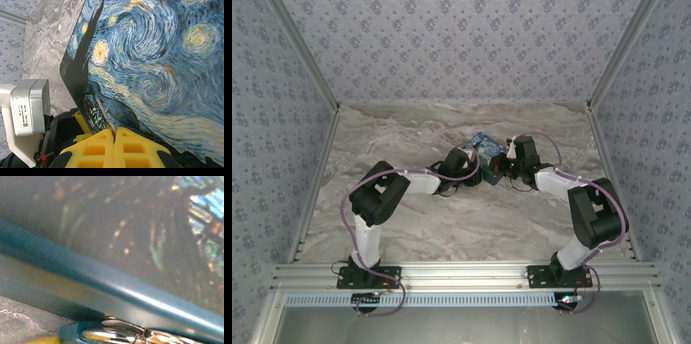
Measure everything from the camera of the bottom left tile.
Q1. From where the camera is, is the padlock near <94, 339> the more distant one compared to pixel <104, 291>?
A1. Yes.

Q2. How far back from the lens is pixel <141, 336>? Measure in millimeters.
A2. Roughly 71 mm.

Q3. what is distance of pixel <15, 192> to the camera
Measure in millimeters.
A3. Roughly 42 mm.

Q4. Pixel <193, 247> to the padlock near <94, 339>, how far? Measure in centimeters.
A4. Roughly 4.2 cm.

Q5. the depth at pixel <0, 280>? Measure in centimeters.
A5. Roughly 6.2 cm.

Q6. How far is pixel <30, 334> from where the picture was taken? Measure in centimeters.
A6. Roughly 9.1 cm.

